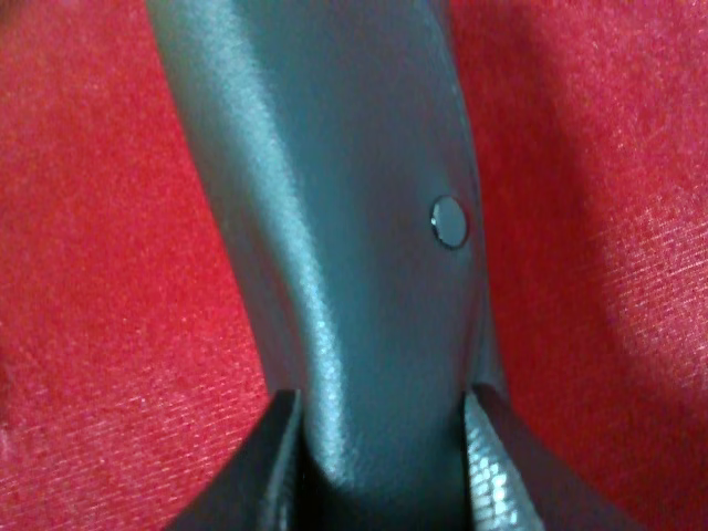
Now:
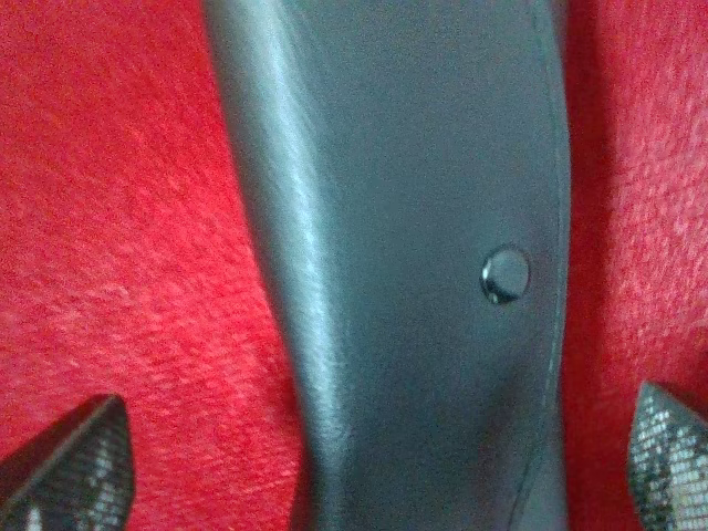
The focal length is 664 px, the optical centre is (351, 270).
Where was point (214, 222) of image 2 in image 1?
[212, 344]
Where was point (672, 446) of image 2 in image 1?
moved
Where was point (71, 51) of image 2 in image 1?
[113, 229]
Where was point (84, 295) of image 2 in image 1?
[114, 407]
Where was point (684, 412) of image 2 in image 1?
moved
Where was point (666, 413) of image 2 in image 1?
moved
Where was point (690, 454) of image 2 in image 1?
moved
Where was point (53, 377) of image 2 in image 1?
[87, 475]
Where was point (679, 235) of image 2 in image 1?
[555, 334]
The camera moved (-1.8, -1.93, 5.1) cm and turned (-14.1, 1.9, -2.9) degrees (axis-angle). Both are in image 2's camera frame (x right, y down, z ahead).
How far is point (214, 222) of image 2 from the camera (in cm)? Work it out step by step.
Match in image 1: (212, 344)
Lens distortion: small
With the camera's turn undone = (212, 344) rotated by (14.1, -1.9, 2.9) degrees = (189, 172)
Disparity in y = 172 - 222 = -50 px
Pixels from centre = 172 - 270 = -98 px
Depth = (focal length * move down - pixels from centre * move ahead) / disparity = (664 * (-1.93) - (-98) * 5.1) / (-50) = (-1281.52 - (-499.8)) / (-50) = -781.72 / (-50) = 15.6 cm
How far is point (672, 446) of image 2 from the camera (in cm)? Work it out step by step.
Match in image 1: it moved, so can't triangulate
Depth ≈ 10.5 cm
